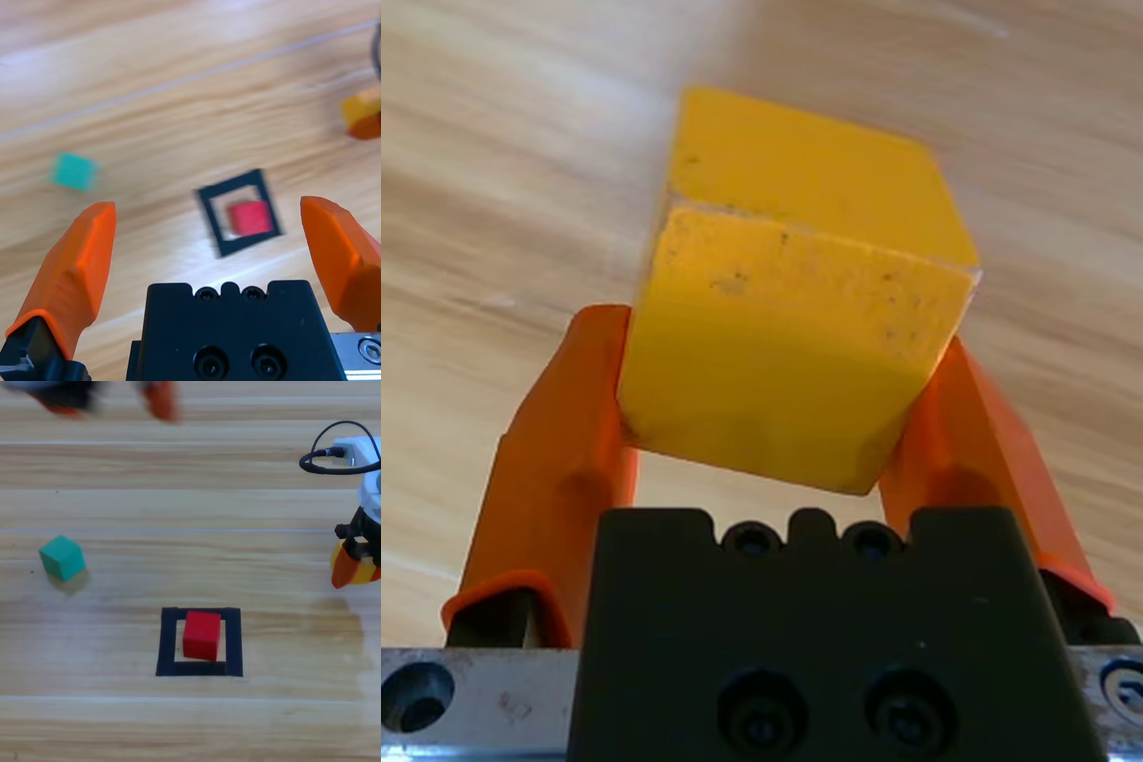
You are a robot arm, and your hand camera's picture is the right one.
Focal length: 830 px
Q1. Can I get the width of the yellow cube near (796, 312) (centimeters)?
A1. 4.1

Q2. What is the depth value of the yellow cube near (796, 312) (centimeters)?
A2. 10.9

